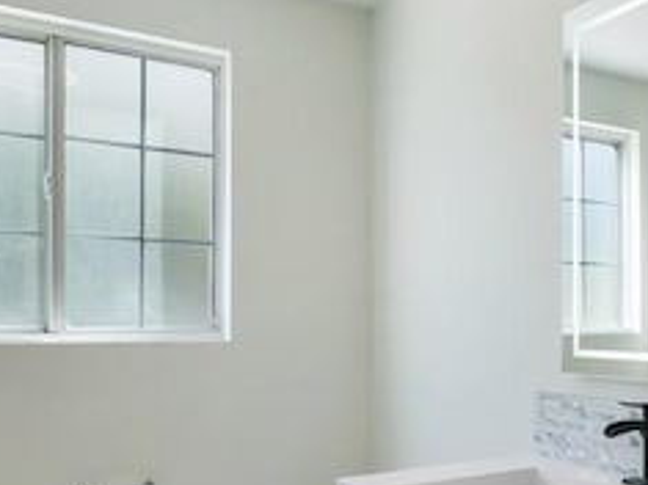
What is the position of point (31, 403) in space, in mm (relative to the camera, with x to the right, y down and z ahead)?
(-755, 452, 2396)

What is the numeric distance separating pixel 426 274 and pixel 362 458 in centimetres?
72

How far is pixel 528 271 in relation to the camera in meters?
1.97

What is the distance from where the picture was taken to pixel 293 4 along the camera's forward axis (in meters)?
2.78

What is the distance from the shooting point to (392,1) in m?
2.73

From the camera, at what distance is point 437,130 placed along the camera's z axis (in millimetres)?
2422

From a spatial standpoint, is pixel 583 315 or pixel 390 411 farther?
pixel 390 411

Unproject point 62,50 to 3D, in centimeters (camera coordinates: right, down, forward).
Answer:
(-70, -53, 264)

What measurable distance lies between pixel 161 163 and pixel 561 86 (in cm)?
133

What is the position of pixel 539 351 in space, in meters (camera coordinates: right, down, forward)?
(0.53, 0.27, 1.92)

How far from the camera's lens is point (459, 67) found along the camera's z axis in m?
2.33

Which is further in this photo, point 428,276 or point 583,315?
point 428,276

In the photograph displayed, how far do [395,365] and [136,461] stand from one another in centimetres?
81

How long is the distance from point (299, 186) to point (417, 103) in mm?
479

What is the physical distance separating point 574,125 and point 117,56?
1471 millimetres

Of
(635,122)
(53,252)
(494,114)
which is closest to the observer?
(635,122)

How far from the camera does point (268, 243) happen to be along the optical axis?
2671mm

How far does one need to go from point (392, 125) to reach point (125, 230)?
877mm

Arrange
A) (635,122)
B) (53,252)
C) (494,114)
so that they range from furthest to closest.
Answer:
(53,252) → (494,114) → (635,122)

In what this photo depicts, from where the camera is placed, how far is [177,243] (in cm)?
270

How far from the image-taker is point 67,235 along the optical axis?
258 centimetres

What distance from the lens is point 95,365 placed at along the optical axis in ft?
8.08

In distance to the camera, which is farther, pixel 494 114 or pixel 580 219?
pixel 494 114
